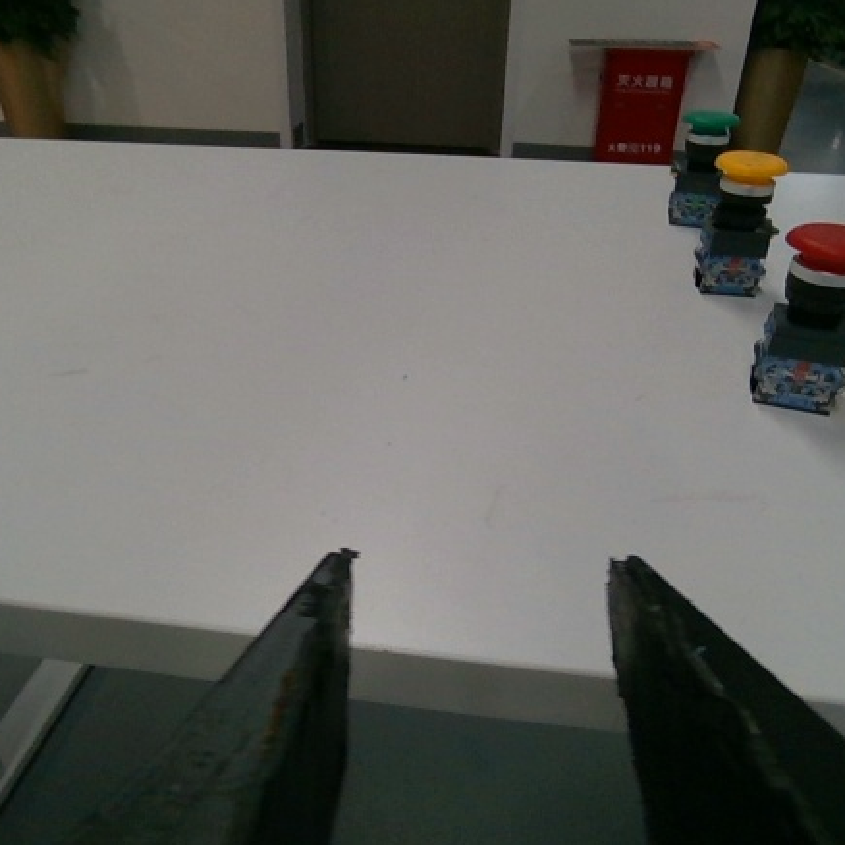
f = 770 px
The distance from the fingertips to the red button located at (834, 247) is 0.259m.
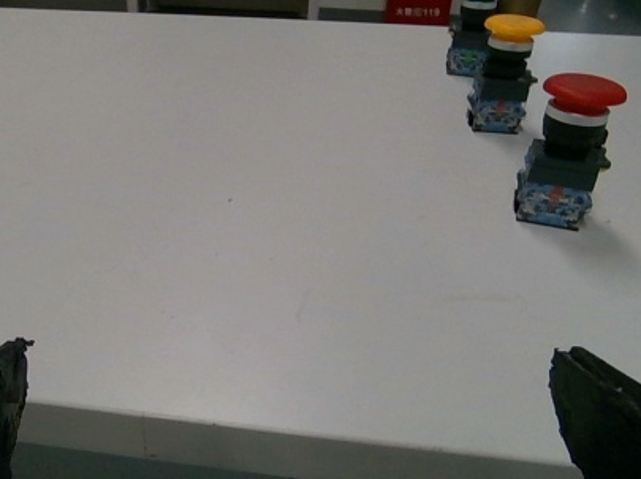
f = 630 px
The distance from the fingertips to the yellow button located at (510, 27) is 0.386m.
